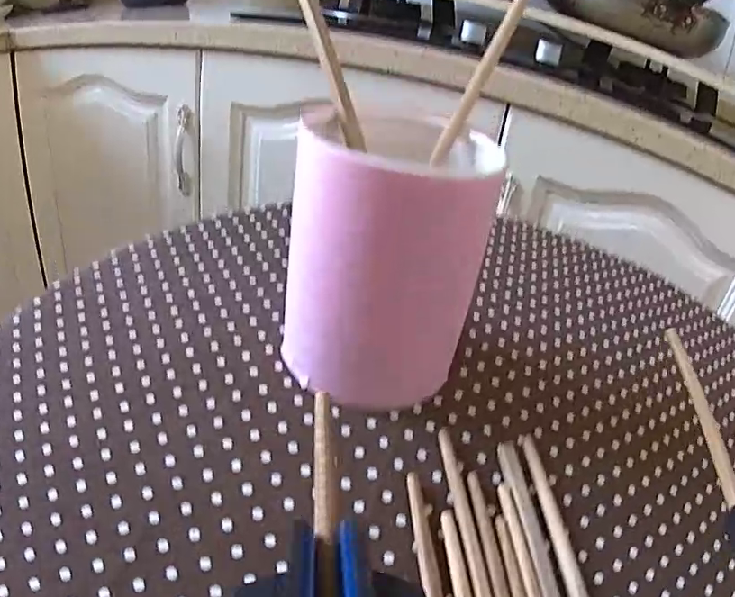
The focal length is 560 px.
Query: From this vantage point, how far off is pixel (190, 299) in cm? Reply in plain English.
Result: The camera is 29.0 cm from pixel (190, 299).
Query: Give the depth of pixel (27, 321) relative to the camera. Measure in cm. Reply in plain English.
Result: I'd estimate 25.4 cm.
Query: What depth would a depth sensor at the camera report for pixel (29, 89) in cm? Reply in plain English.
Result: Looks like 80.6 cm.
